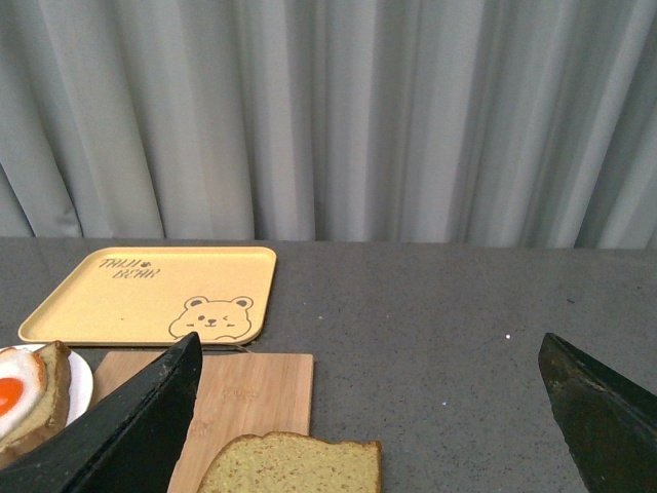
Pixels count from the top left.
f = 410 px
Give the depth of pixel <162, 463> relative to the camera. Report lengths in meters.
Around 0.081 m.
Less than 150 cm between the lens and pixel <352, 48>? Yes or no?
Yes
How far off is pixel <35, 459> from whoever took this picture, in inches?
Its depth is about 2.4 in.
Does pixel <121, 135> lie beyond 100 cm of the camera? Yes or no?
No
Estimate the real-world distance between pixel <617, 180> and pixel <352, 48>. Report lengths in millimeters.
Estimated: 478 mm.
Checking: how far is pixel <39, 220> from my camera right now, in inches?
27.9 in, roughly.
